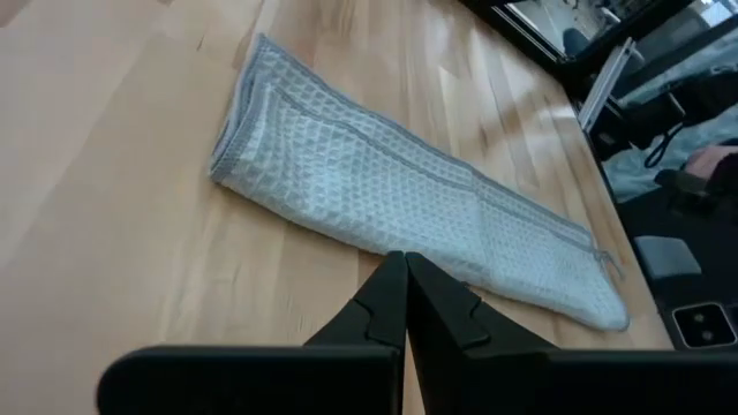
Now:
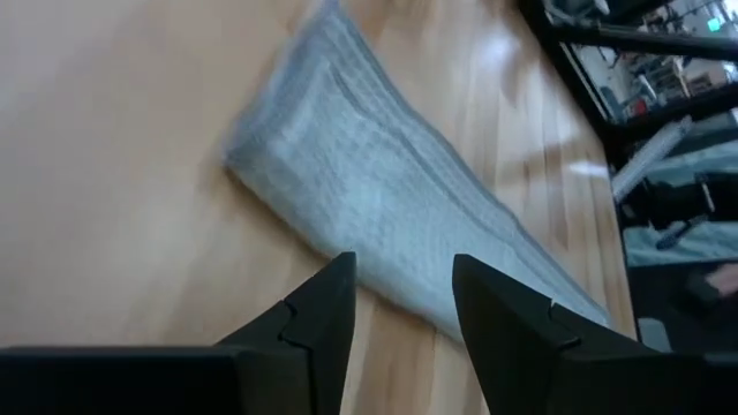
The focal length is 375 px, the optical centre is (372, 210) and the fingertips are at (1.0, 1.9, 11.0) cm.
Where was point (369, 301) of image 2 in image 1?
[353, 254]
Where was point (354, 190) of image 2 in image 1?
[316, 173]
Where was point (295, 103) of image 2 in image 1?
[253, 121]
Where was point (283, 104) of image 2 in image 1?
[243, 125]
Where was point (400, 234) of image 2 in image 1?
[363, 198]
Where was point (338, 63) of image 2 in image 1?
[281, 84]
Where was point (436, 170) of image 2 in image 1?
[384, 143]
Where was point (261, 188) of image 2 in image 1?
[243, 188]
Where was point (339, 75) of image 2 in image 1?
[285, 93]
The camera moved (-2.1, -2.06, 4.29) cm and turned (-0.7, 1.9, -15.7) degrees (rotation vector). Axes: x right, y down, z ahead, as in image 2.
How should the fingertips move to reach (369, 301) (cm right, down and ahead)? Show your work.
Same point in image 1: (353, 254)
Lens distortion: small
Corrected for the turn = (353, 254) rotated by (0.7, -1.9, 15.7) degrees = (330, 241)
Parallax in y = 241 - 301 = -60 px
Pixels from centre = 241 - 210 = 31 px
Depth = (focal length × move down - pixels from centre × move ahead) / parallax = (375 × (-2.06) - 31 × 4.29) / (-60) = (-772.5 - 132.99) / (-60) = -905.49 / (-60) = 15.1 cm
Right of the camera = (x - centre x) × depth / focal length = (369 - 372) × 15.1 / 375 = -0.1 cm
Down from the camera = (y - centre y) × depth / focal length = (301 - 210) × 15.1 / 375 = 3.7 cm
From the fingertips = (right, down, depth) - fingertips = (-0.1, 3.7, 15.1) - (1.0, 1.9, 11.0) = (-1.1, 1.8, 4.1) cm
Between the fingers? no
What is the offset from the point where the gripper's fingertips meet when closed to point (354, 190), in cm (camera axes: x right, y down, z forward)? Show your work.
Same point in image 1: (316, 173)
Lens distortion: small
Corrected for the turn = (316, 173) rotated by (0.7, -1.9, 15.7) degrees = (316, 153)
Parallax in x = 316 - 354 = -38 px
Pixels from centre = 316 - 372 = -56 px
Depth = (focal length × move right - pixels from centre × move ahead) / parallax = (375 × (-2.1) - (-56) × 4.29) / (-38) = (-787.5 - (-240.24)) / (-38) = -547.26 / (-38) = 14.4 cm
Right of the camera = (x - centre x) × depth / focal length = (354 - 372) × 14.4 / 375 = -0.7 cm
Down from the camera = (y - centre y) × depth / focal length = (190 - 210) × 14.4 / 375 = -0.8 cm
From the fingertips = (right, down, depth) - fingertips = (-0.7, -0.8, 14.4) - (1.0, 1.9, 11.0) = (-1.7, -2.7, 3.4) cm
Between the fingers? no
